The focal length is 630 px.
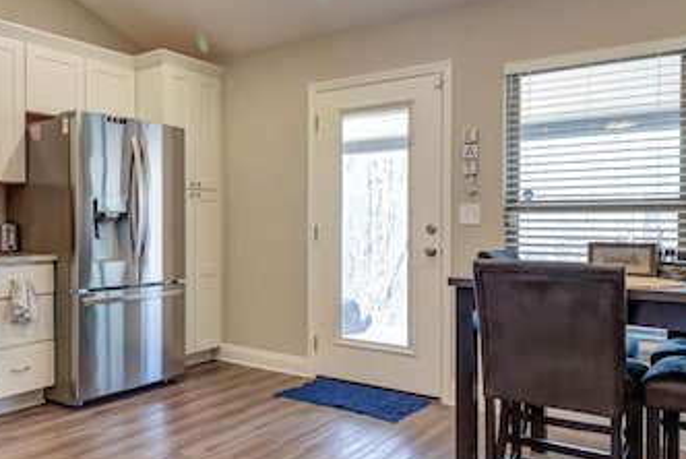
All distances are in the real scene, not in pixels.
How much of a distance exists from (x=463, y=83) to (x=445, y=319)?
1423 mm

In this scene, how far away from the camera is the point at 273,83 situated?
4608 mm

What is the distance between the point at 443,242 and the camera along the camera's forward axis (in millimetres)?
3964

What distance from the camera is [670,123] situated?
11.2 feet

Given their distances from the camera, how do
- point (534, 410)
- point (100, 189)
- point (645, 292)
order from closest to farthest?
point (645, 292), point (534, 410), point (100, 189)

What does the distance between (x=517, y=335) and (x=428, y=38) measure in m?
2.40

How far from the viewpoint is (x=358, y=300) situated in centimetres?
432

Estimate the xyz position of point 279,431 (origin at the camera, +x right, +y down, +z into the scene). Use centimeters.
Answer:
(-34, 107, 332)

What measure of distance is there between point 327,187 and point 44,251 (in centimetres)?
191

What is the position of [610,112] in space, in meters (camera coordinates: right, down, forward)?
(1.37, -0.61, 3.55)

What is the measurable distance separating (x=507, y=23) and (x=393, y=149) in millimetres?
972

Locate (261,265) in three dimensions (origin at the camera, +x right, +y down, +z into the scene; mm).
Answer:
(-624, 271, 4684)

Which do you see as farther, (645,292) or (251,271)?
(251,271)

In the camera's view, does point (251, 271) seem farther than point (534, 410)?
Yes

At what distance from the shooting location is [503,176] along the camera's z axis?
378cm

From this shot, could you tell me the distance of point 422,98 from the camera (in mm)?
4027

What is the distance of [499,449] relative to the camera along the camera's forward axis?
2.56 meters

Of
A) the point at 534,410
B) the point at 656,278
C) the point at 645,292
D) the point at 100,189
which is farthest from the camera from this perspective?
the point at 100,189

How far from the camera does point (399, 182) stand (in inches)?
164

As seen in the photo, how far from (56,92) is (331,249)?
6.87ft

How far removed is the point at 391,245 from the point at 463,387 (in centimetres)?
187

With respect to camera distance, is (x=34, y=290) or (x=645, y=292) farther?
(x=34, y=290)

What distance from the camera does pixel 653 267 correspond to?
102 inches
